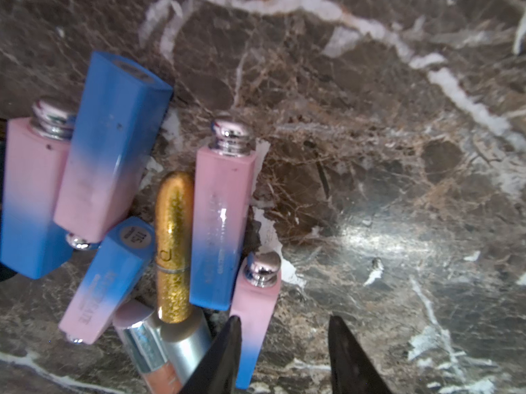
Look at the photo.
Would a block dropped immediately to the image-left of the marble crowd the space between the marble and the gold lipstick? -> yes
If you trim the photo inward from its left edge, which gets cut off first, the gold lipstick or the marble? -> the gold lipstick
